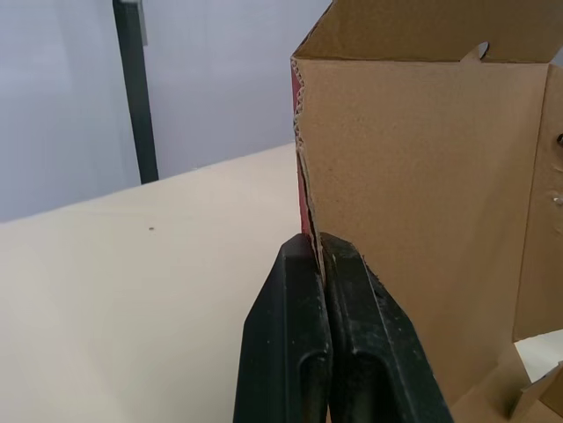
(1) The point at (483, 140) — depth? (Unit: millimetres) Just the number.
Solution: 175
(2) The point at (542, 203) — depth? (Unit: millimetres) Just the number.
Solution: 218
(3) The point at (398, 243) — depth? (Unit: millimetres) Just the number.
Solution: 141
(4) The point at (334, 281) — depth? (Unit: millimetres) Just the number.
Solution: 69
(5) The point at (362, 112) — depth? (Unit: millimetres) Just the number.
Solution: 118
